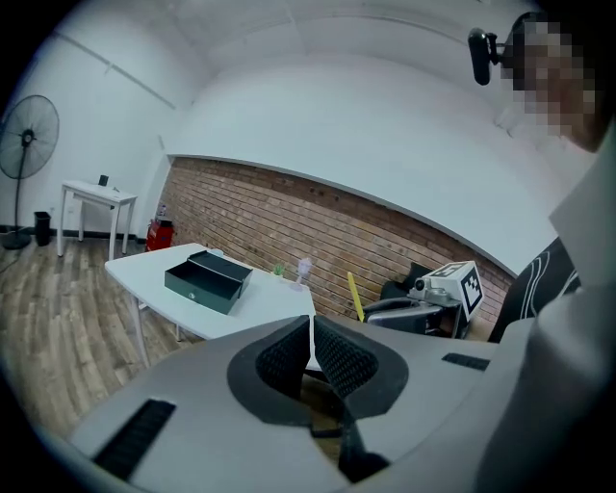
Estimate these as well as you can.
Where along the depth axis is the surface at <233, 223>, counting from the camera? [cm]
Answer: 115.6
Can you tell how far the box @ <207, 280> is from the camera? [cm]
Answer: 48.6
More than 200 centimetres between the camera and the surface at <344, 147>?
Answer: No
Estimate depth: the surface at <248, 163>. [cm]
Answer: 103.0
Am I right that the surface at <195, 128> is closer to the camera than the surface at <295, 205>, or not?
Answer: No
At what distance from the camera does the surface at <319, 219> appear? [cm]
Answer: 98.9
